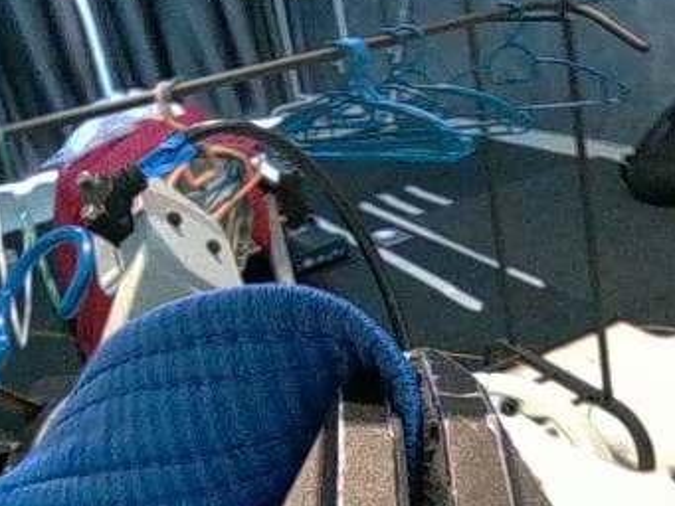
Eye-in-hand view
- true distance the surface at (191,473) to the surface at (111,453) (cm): 1.2
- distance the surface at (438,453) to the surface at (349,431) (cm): 1.0
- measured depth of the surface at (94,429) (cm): 11.0
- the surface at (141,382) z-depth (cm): 10.6
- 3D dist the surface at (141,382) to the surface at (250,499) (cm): 2.1
